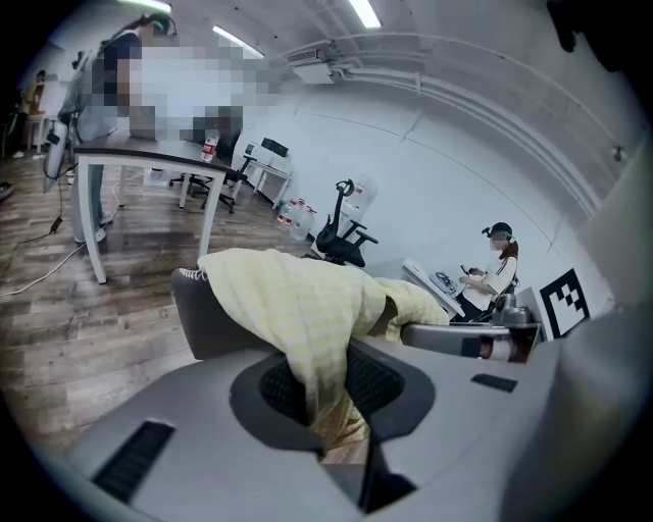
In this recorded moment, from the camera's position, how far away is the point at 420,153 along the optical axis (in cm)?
160.4

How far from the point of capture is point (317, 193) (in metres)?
2.465

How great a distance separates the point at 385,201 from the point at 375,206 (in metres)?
0.142

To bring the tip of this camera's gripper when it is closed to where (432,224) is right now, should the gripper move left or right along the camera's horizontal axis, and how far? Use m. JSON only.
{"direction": "right", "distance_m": 1.275}

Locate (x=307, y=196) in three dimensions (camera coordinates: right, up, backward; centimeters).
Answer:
(-33.5, 113.8, -257.6)

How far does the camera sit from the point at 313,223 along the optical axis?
232.4 centimetres

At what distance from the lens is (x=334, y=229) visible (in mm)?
1509

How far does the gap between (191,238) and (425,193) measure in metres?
2.592

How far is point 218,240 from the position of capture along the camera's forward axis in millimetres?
1321

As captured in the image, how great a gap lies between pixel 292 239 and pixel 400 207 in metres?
1.568

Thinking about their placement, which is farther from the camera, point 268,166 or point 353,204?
point 268,166

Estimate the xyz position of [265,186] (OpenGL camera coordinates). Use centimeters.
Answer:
(-137.0, 169.0, -314.0)

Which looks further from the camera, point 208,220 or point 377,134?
point 377,134

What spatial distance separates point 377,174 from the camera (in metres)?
1.939

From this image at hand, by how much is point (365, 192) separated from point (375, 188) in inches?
7.35

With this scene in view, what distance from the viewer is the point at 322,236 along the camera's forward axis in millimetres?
1595

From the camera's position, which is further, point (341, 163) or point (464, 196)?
point (341, 163)

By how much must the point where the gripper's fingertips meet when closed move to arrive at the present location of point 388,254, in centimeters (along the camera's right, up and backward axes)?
(80.6, 14.1, -185.1)

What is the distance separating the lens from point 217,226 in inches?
57.95

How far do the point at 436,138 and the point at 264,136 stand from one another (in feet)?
12.467

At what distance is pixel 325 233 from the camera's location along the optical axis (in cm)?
159.1

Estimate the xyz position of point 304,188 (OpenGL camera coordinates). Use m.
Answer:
(-0.397, 1.310, -2.598)

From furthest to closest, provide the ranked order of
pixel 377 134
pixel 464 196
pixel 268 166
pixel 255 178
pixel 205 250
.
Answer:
pixel 255 178, pixel 268 166, pixel 377 134, pixel 464 196, pixel 205 250

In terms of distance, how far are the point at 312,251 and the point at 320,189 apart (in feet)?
3.529

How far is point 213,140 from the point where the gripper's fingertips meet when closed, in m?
1.016

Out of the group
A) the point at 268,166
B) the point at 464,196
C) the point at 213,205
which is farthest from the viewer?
the point at 268,166
